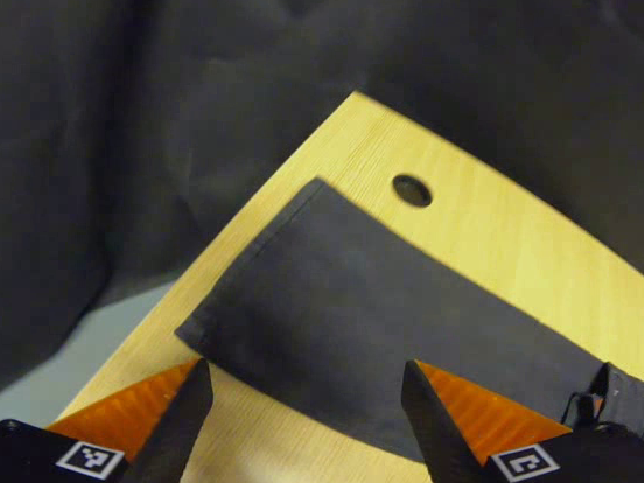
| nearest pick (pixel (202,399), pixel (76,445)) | Pixel (76,445). |
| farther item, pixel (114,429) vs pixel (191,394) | Pixel (191,394). |
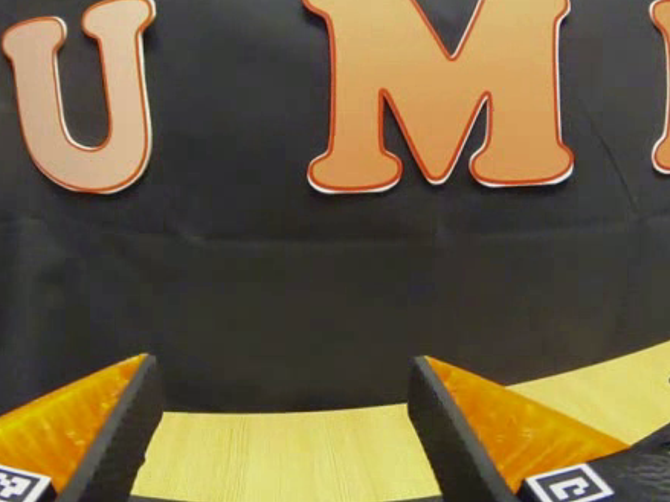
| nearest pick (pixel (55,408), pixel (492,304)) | Pixel (55,408). |
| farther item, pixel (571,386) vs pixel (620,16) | Pixel (571,386). |
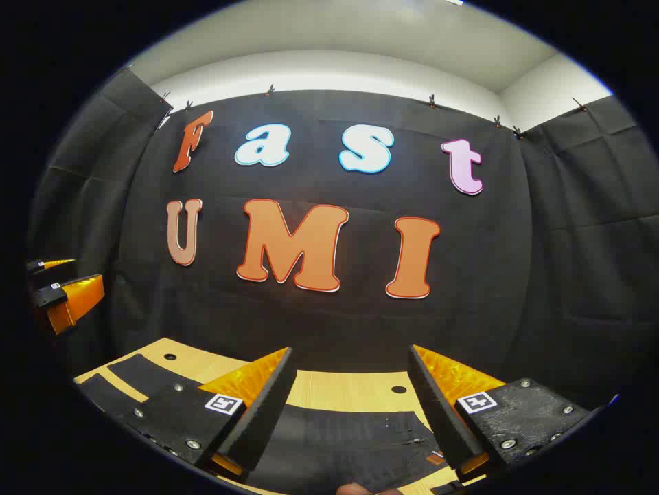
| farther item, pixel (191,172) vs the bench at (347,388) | Pixel (191,172). |
